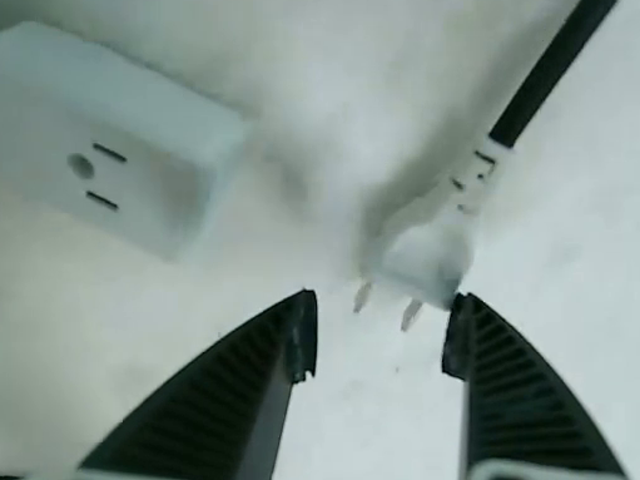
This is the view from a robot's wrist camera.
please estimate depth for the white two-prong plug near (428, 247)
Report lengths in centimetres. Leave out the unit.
11.8
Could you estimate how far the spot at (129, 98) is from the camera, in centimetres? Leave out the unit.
10.3
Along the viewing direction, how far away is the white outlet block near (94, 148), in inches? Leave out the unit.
4.0
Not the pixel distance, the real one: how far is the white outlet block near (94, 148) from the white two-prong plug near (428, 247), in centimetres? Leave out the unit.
6.7
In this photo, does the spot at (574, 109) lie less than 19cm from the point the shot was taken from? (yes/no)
yes
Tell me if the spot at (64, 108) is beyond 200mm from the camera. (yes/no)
no
